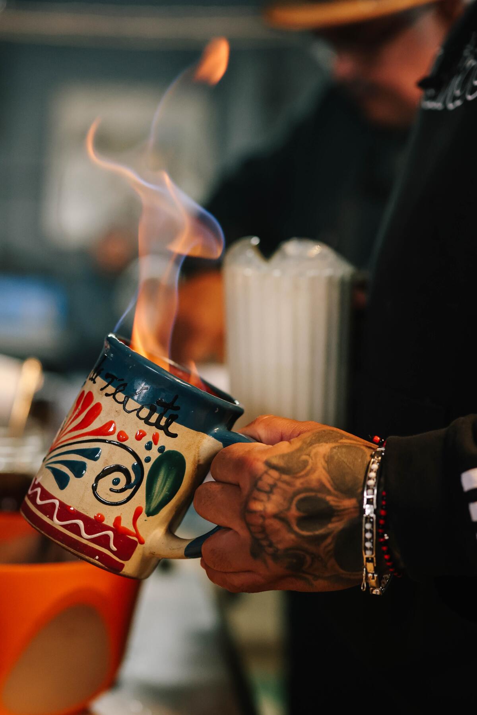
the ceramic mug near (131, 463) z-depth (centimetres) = 50
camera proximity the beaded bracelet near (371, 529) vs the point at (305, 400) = beaded bracelet near (371, 529)
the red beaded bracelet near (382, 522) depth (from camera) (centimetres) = 47
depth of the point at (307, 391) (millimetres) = 645
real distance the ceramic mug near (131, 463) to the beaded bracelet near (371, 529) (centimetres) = 13
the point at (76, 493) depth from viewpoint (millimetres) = 501
